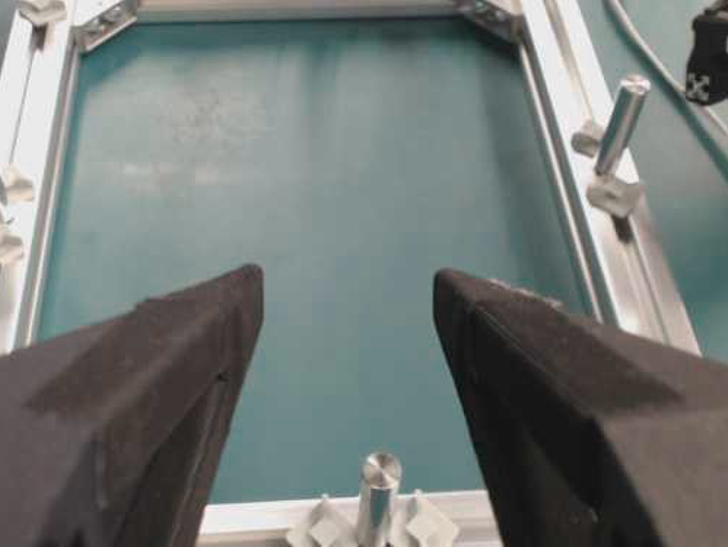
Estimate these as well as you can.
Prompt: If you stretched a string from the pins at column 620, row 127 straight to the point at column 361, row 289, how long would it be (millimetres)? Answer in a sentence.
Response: They're about 135 mm apart.

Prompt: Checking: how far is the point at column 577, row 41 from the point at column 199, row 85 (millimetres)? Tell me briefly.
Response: Straight line: 205 mm.

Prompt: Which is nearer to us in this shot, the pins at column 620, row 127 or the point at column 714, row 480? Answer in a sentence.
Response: The point at column 714, row 480 is the nearer one.

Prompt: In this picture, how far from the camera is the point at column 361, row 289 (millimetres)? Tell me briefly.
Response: Approximately 424 mm.

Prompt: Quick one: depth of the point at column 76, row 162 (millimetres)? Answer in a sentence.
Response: The depth is 461 mm.

